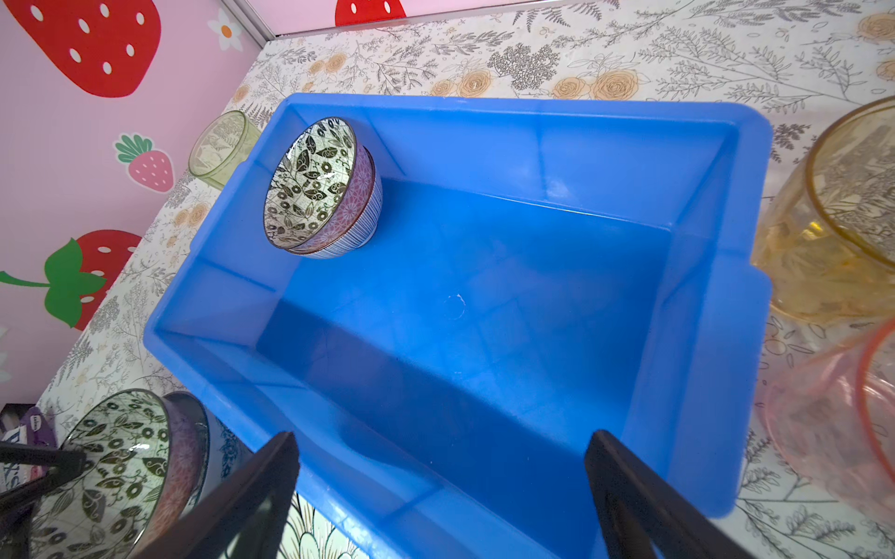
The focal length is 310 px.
**Question:** Hit the glossy floral bowl seen at [110, 511] from its left side, as seen in the image: would it move toward the picture's middle?
**Answer:** Yes.

**Question:** If this image were displayed mirrored, would the part of the glossy floral bowl seen at [110, 511] show up on the right or left half?
**Answer:** Right.

